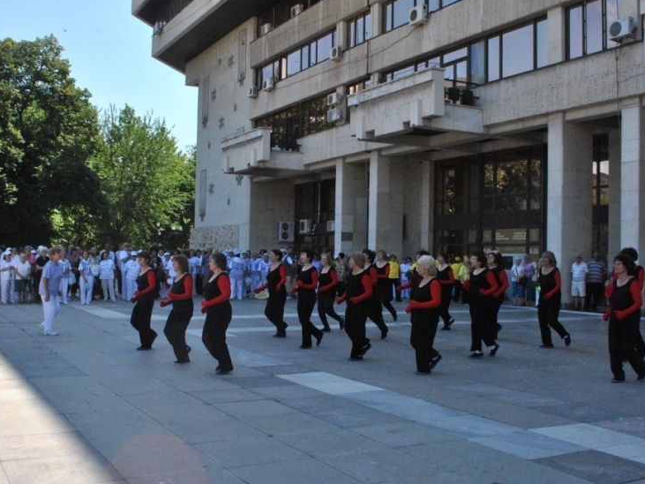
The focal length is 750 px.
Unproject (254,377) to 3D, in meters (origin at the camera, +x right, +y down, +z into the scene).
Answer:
(-0.86, 1.71, 9.47)

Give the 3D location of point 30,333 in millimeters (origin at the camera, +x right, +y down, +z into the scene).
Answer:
(-5327, 1669, 13393)

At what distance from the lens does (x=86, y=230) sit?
173 ft

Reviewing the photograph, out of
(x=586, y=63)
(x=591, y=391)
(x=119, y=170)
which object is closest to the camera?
(x=591, y=391)

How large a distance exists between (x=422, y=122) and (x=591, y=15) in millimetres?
5431

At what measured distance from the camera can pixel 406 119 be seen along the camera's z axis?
928 inches

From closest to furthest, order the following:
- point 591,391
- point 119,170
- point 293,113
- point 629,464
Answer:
point 629,464 → point 591,391 → point 293,113 → point 119,170

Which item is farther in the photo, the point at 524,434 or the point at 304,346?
the point at 304,346

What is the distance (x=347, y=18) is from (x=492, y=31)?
312 inches

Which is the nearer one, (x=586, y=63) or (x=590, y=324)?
(x=590, y=324)

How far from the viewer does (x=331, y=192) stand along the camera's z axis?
115ft

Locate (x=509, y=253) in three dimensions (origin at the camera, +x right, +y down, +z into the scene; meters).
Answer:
(6.38, 0.40, 26.26)

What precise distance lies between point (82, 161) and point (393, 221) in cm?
1972

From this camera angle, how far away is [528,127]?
23.2 metres

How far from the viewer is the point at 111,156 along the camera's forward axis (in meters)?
52.1

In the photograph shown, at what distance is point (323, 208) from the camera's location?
35.6m

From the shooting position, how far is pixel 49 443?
592 centimetres

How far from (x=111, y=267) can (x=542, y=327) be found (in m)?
13.9

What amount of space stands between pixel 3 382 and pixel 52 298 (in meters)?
4.63

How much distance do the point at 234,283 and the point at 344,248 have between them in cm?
627

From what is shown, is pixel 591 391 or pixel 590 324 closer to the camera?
pixel 591 391

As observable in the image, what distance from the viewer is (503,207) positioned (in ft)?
87.5

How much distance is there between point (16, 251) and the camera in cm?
2426
